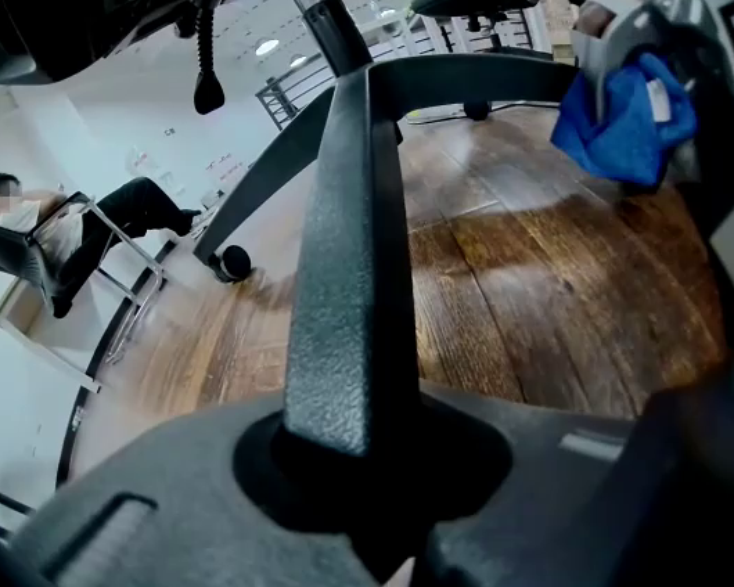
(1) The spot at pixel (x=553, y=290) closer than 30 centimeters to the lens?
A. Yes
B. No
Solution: A
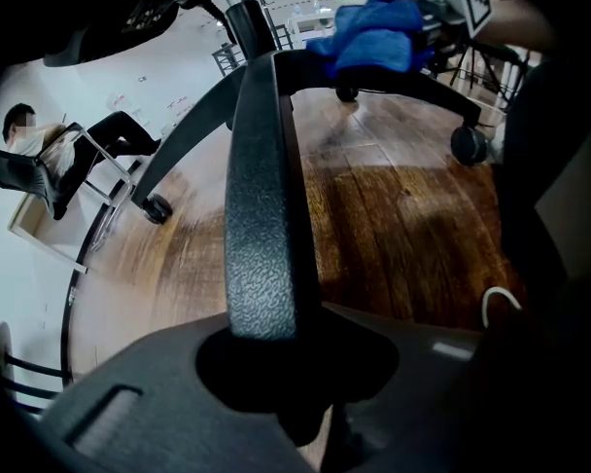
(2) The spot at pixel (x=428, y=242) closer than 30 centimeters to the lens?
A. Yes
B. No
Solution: A
